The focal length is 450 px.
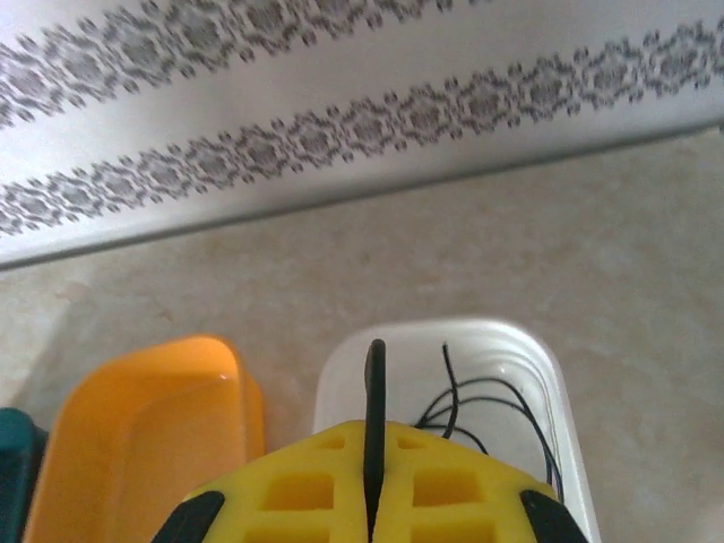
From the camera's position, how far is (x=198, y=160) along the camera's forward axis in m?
0.49

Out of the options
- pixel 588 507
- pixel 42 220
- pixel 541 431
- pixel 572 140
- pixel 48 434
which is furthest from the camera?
pixel 42 220

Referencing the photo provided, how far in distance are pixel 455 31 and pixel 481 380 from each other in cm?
29.9

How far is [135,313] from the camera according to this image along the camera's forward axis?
0.49m

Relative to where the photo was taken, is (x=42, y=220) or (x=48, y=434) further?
(x=42, y=220)

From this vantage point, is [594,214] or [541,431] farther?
[594,214]

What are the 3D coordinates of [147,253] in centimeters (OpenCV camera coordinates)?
(-26.4, -2.7, 54.4)

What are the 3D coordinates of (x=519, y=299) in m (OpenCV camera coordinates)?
(0.138, 0.020, 0.391)

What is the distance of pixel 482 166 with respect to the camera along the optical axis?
1.648 feet

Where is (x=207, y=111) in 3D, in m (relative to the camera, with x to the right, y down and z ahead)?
(-0.155, -0.165, 0.444)

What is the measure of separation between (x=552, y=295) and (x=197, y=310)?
35.2 cm

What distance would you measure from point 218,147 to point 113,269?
0.21 metres

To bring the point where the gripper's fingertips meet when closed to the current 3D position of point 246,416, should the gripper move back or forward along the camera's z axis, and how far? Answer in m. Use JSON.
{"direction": "forward", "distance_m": 0.230}

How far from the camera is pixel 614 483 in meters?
0.30

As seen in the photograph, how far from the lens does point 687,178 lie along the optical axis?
42.0 cm

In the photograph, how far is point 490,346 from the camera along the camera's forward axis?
1.054 ft

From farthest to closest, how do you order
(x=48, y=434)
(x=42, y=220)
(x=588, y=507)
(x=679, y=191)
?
1. (x=42, y=220)
2. (x=679, y=191)
3. (x=48, y=434)
4. (x=588, y=507)

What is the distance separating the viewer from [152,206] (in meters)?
0.54

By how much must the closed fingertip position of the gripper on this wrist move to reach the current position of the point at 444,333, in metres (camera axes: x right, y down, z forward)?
(0.059, 0.006, 0.233)

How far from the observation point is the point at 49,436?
37.9 centimetres

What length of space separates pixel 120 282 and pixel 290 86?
1.004 feet

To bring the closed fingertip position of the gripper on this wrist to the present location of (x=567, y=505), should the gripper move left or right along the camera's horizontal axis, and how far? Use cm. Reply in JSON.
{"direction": "right", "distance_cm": 12.3}

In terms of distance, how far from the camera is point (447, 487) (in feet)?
0.23

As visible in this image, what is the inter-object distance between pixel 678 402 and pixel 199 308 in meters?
0.43

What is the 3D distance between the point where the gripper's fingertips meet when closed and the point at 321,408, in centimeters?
22.5

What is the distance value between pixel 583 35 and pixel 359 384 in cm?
36.1

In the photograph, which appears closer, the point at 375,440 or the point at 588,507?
the point at 375,440
